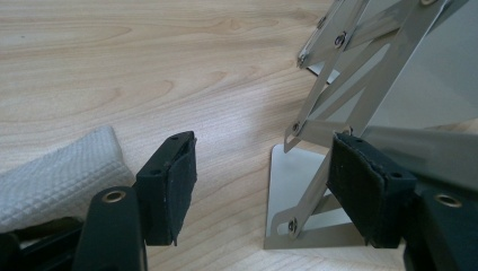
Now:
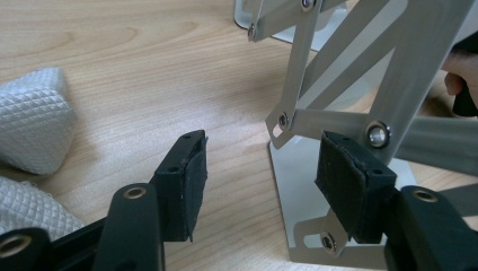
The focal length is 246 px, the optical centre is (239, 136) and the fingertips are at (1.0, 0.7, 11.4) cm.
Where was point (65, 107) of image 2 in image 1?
[125, 171]
